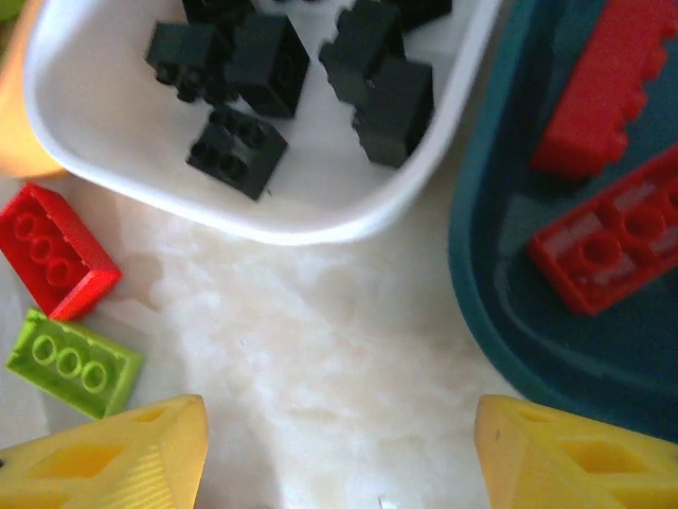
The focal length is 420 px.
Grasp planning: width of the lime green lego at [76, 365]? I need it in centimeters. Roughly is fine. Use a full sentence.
The lime green lego at [76, 365] has a width of 3 cm.
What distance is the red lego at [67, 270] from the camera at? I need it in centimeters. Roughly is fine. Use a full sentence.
In this image, the depth of the red lego at [67, 270] is roughly 19 cm.
